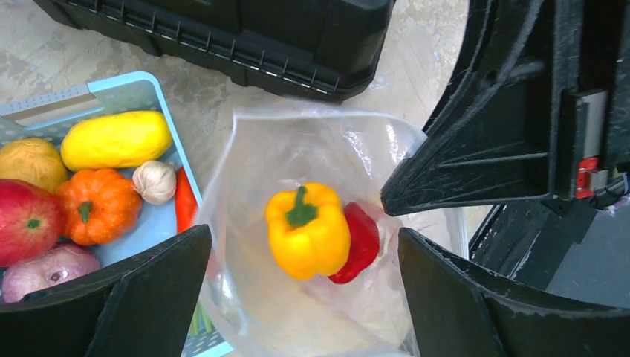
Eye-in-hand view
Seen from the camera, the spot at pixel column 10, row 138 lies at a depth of 34 cm.
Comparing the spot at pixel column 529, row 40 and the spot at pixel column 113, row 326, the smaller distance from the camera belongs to the spot at pixel column 113, row 326.
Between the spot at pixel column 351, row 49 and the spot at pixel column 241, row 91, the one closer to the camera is the spot at pixel column 351, row 49.
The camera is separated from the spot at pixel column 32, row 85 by 39 cm.
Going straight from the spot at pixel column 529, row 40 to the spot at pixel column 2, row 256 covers 39 cm.
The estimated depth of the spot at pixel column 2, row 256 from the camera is 26 cm.
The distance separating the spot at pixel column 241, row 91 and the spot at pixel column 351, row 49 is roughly 20 cm.
